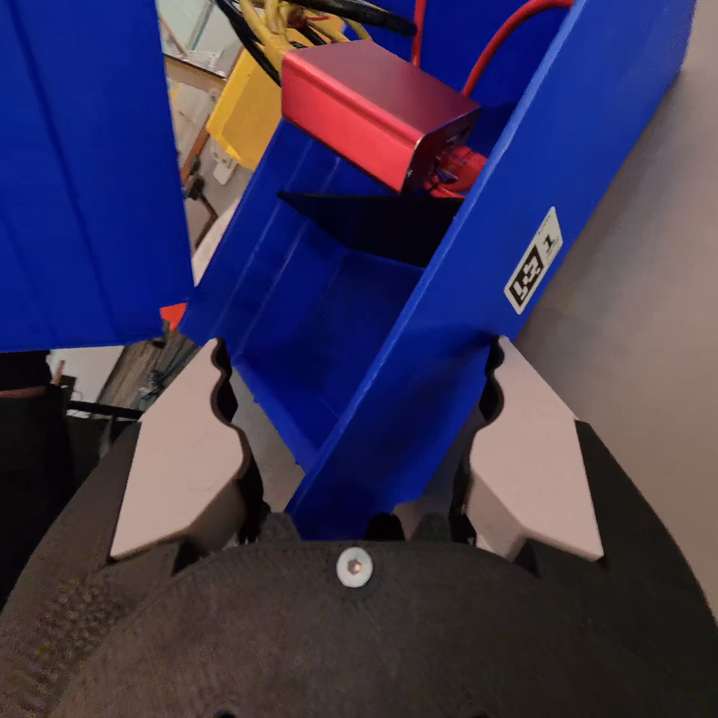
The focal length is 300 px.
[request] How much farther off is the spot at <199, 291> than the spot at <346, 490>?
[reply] Approximately 11.9 cm.
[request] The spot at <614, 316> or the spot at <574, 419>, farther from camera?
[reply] The spot at <614, 316>.
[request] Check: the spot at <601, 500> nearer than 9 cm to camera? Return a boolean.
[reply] True
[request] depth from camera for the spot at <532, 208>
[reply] Approximately 11.3 cm.
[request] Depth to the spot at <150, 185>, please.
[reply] Approximately 16.0 cm.
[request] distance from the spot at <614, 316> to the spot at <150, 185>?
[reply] Approximately 24.1 cm.
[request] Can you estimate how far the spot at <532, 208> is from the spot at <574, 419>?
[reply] Approximately 7.9 cm.
